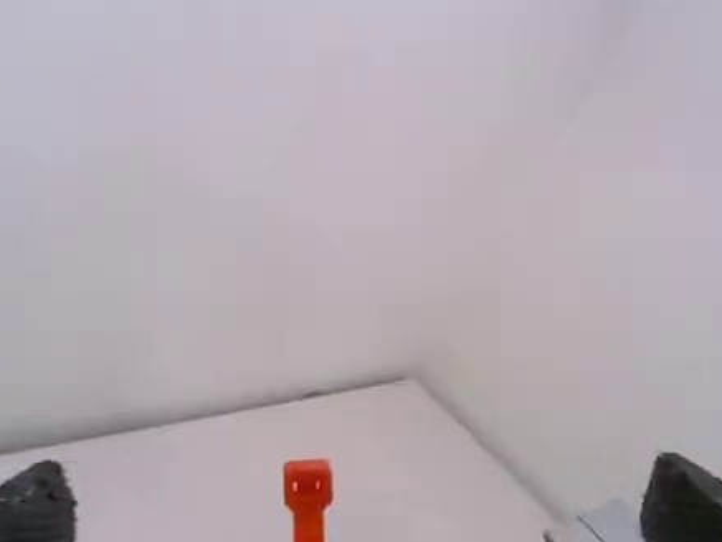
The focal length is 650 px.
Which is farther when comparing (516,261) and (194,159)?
(516,261)

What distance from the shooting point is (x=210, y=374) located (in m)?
0.71

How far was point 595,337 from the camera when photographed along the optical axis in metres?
0.89

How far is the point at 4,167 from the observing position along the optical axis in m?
0.43

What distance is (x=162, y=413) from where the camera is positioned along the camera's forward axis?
2.287 ft

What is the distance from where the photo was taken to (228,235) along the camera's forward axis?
1.992ft

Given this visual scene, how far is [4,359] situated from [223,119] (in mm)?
265

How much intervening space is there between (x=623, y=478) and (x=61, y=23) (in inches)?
32.71

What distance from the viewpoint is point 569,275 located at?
913mm

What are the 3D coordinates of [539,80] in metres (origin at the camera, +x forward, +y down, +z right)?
(0.809, -0.241, 0.225)

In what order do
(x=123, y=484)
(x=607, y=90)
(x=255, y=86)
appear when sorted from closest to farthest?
(x=255, y=86), (x=123, y=484), (x=607, y=90)

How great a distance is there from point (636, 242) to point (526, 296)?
17.5 cm

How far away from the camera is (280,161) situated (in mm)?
597

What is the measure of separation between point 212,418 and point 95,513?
197mm

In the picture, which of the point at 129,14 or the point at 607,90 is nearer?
the point at 129,14

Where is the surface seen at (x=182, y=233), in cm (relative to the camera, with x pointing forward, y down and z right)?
(56.9, -3.3, -15.8)

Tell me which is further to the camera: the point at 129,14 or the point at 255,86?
the point at 255,86

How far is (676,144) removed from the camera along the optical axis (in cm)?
82.4

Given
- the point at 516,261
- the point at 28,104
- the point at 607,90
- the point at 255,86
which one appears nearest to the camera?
the point at 28,104

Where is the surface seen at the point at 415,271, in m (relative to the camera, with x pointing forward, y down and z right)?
(0.883, 0.001, 0.074)

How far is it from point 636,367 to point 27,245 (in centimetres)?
73.3

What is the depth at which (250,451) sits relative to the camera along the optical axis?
28.45 inches

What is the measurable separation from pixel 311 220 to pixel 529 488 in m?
0.55
